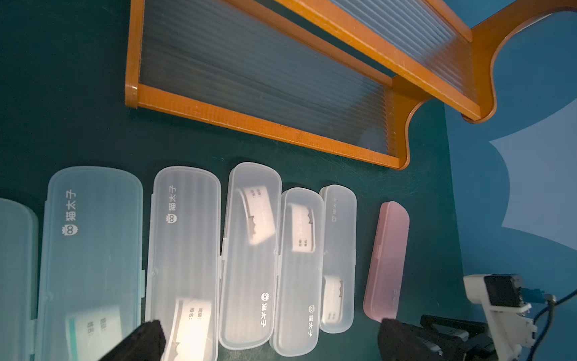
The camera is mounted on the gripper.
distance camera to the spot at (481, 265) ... 61 cm.
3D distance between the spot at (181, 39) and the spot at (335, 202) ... 30 cm.
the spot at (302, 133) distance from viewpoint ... 34 cm.
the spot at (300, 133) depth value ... 34 cm.
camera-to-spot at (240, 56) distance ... 31 cm.
